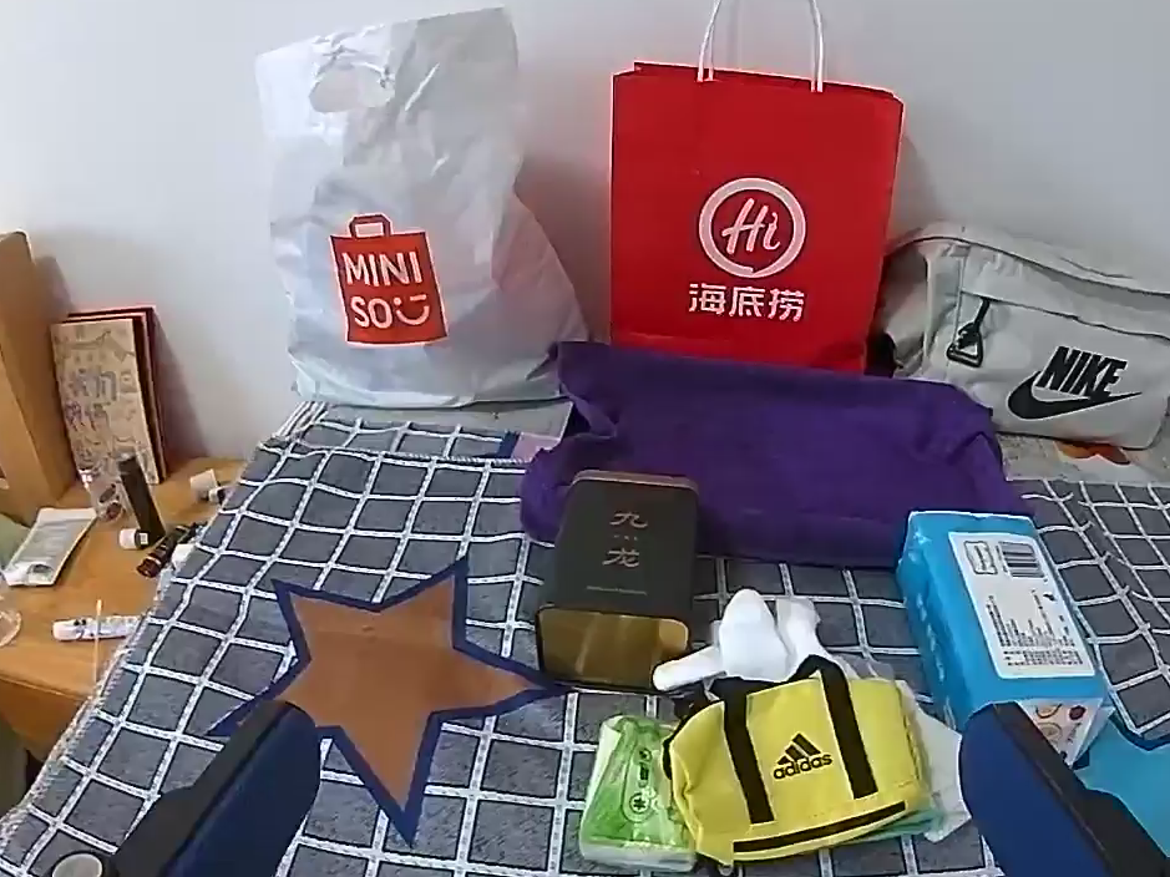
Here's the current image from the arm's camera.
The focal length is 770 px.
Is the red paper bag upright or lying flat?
Upright

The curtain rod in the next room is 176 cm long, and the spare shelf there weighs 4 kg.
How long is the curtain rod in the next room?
176 cm

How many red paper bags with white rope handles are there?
One

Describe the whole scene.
A bed with a dark checked blanket has several bags and packages on it, including a white plastic bag, a red paper bag and a pale Nike bag near the wall. In front of them are a purple cloth, a dark tin, a blue package, a green packet and a small yellow Adidas bag. To the left is a wooden surface cluttered with small items.

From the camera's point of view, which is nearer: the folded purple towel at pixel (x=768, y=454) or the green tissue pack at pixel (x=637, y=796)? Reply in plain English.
It looks like the green tissue pack is nearer.

